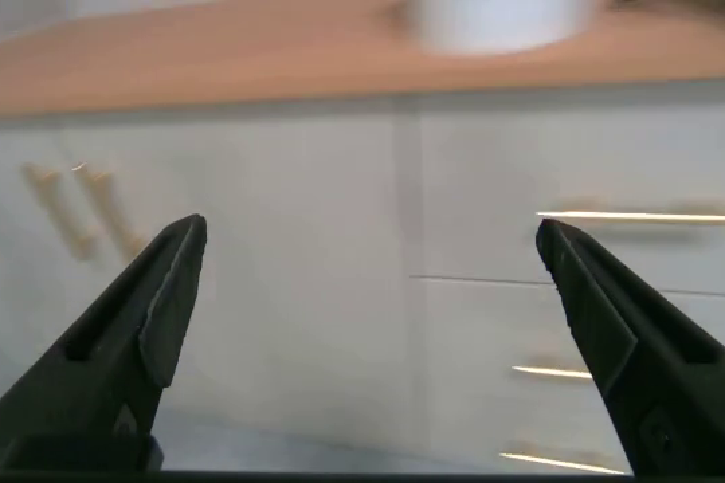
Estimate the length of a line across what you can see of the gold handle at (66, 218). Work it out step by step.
True size ~ 13.8 cm
Opposite edges: (36, 166), (89, 257)
Size in the image = sqrt((89 - 36)**2 + (257 - 166)**2) = 105 px
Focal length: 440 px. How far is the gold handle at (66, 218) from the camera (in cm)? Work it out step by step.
Depth = focal length * true size / size in the image = 440 * 13.8 / 105 = 57.8 cm
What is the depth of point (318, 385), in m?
0.704
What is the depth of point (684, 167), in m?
0.367
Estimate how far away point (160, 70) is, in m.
0.461
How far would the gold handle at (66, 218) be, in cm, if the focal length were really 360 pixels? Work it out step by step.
Depth = focal length * true size / size in the image = 360 * 13.8 / 105 = 47.3 cm
